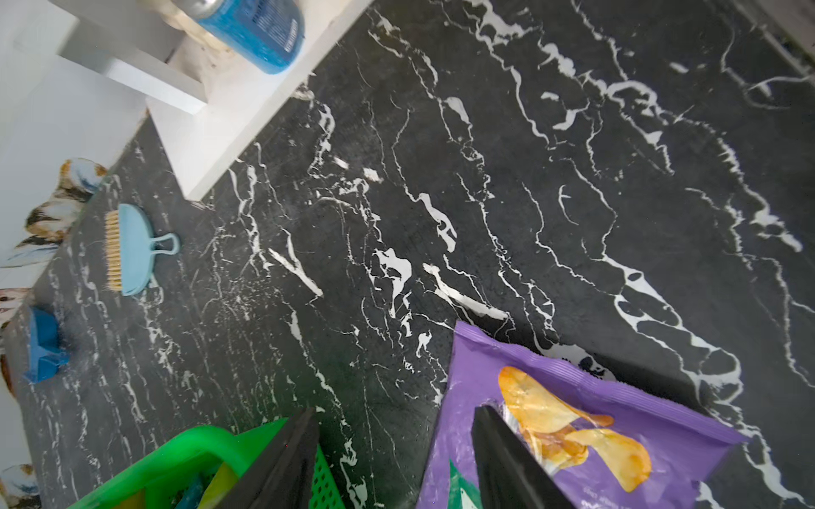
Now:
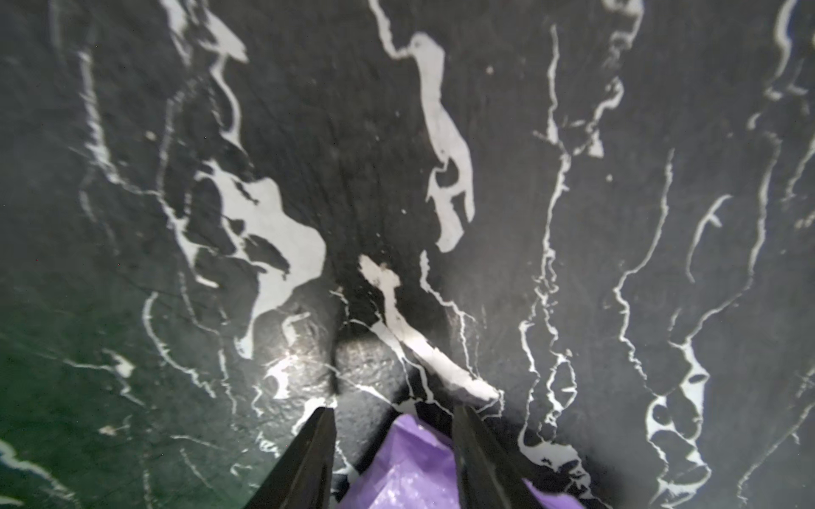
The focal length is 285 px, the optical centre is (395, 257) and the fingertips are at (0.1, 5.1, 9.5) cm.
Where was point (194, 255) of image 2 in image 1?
[373, 280]
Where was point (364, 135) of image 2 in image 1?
[413, 225]
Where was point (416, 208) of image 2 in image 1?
[435, 240]
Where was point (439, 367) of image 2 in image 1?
[470, 305]
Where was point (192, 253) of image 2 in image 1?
[373, 279]
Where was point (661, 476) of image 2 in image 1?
[681, 365]
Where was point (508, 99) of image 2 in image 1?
[452, 196]
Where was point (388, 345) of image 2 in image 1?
[443, 299]
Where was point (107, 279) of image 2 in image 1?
[351, 296]
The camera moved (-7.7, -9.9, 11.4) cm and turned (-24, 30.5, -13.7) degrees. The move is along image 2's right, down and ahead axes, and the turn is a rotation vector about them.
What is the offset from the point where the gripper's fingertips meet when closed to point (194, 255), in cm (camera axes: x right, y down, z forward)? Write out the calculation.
In image 1: (373, 280)
Lens distortion: small
Without the rotation = (373, 280) rotated by (24, -30.5, 13.7) degrees = (197, 115)
Shift in y = 115 − 255 = -140 px
Pixels from centre = 115 − 257 = -142 px
Depth = (focal length × move down − pixels from centre × move ahead) ÷ shift = (285 × (-9.9) − (-142) × 11.4) ÷ (-140) = (-2821.5 − (-1618.8)) ÷ (-140) = -1202.7 ÷ (-140) = 8.6 cm
Right of the camera = (x − centre x) × depth ÷ focal length = (194 − 395) × 8.6 ÷ 285 = -6.1 cm
Down from the camera = (y − centre y) × depth ÷ focal length = (255 − 257) × 8.6 ÷ 285 = -0.1 cm
Offset = (right, down, depth) − fingertips = (-6.1, -0.1, 8.6) − (0.1, 5.1, 9.5) = (-6.2, -5.2, -0.9) cm
Between the fingers? no
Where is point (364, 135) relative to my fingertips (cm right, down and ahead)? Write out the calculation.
In image 1: (413, 225)
Lens distortion: small
Without the rotation = (413, 225) rotated by (24, -30.5, 13.7) degrees = (267, 60)
Shift in x = 267 − 364 = -97 px
Pixels from centre = 267 − 395 = -128 px
Depth = (focal length × move right − pixels from centre × move ahead) ÷ shift = (285 × (-7.7) − (-128) × 11.4) ÷ (-97) = (-2194.5 − (-1459.2)) ÷ (-97) = -735.3 ÷ (-97) = 7.6 cm
Right of the camera ≈ -0.8 cm
Down from the camera ≈ -3.0 cm
Offset = (right, down, depth) − fingertips = (-0.8, -3.0, 7.6) − (0.1, 5.1, 9.5) = (-0.9, -8.1, -1.9) cm
Between the fingers? no
